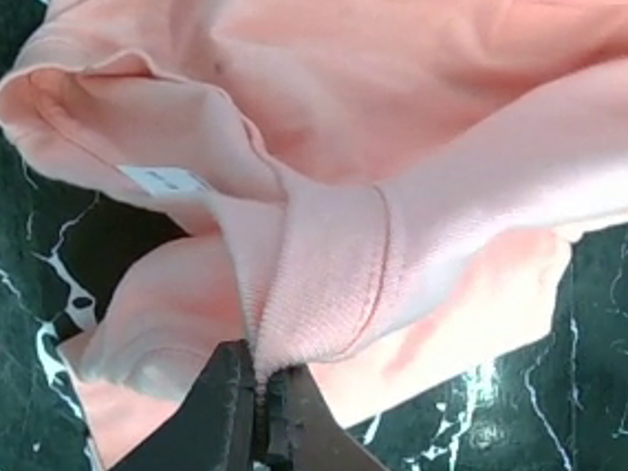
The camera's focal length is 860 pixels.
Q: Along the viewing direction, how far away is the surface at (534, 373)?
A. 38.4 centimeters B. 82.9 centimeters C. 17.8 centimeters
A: A. 38.4 centimeters
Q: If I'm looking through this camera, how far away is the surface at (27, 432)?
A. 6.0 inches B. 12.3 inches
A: B. 12.3 inches
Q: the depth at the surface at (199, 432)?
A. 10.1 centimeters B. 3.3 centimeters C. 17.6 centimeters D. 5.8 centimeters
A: A. 10.1 centimeters
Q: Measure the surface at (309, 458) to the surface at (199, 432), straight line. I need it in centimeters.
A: 1.5 centimeters
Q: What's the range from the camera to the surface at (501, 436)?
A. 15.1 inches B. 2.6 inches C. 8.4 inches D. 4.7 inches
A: A. 15.1 inches
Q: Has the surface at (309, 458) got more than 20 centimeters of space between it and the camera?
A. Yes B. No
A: B. No
